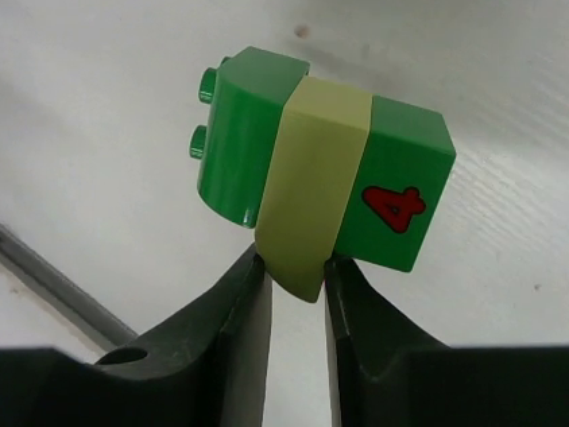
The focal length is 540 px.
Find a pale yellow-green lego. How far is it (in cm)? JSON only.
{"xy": [322, 132], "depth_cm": 11.5}
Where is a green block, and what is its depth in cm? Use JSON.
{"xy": [410, 152], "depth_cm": 11.5}
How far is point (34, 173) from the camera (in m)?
0.287
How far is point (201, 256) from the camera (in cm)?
25.8
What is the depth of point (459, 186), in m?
0.188
